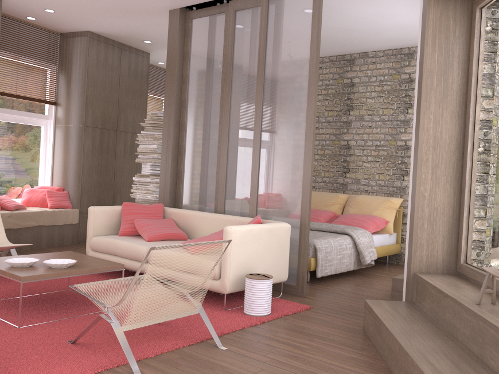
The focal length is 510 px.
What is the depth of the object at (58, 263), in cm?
405.0
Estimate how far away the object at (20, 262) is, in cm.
400.7
